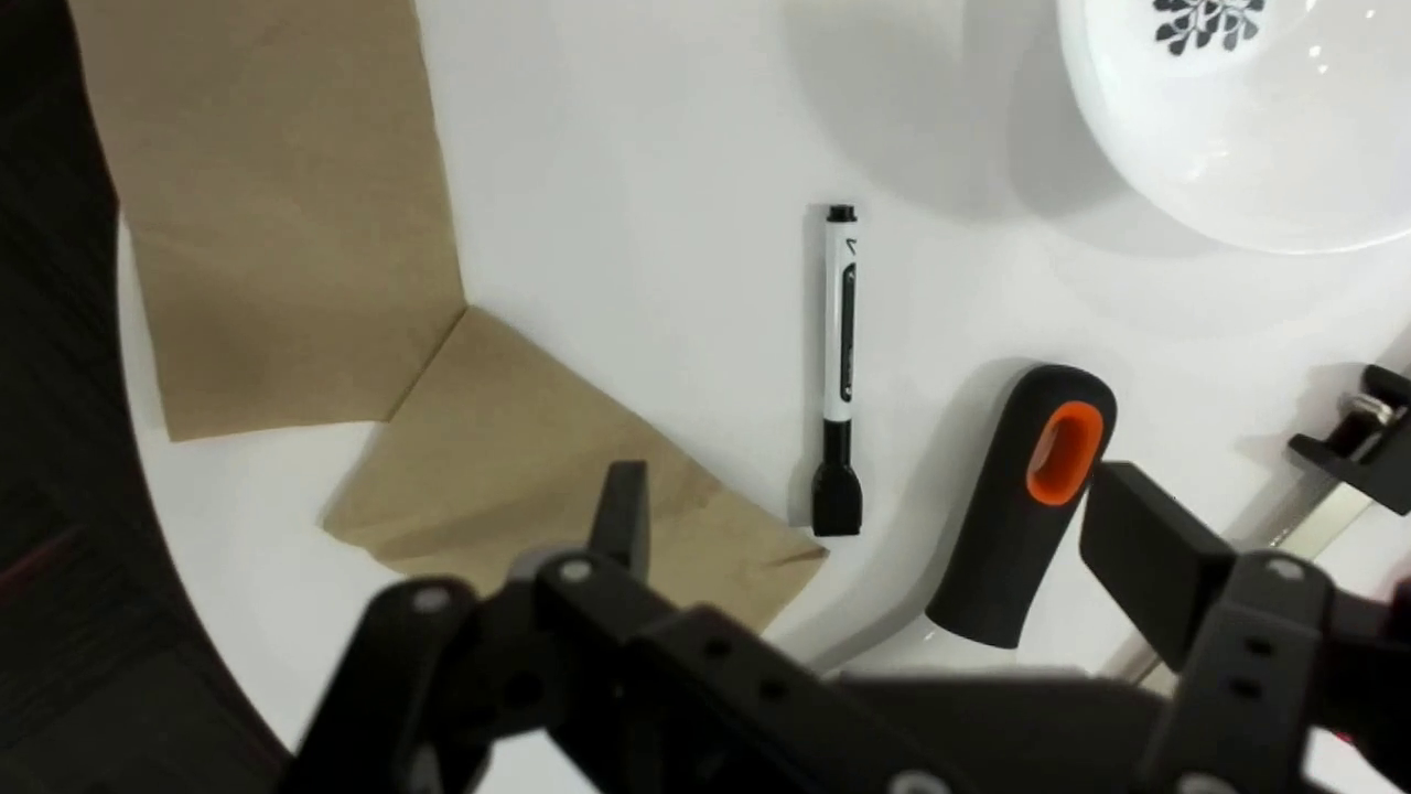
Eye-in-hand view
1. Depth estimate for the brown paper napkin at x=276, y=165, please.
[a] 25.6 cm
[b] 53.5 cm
[a] 25.6 cm
